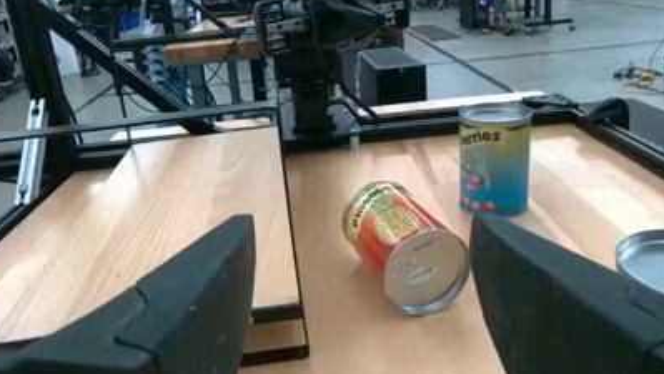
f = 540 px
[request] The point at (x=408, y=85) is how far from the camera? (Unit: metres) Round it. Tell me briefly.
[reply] I'd estimate 2.5 meters.
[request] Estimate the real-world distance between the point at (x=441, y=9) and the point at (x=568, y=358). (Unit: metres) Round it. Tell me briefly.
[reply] Looks like 6.0 meters.
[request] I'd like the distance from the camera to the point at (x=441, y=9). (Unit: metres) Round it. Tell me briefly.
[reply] Estimated at 5.6 meters.
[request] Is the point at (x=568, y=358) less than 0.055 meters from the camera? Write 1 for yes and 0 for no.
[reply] 0
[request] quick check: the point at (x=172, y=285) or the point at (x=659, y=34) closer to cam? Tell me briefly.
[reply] That's the point at (x=172, y=285).
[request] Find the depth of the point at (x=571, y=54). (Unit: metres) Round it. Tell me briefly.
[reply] Around 4.6 meters.
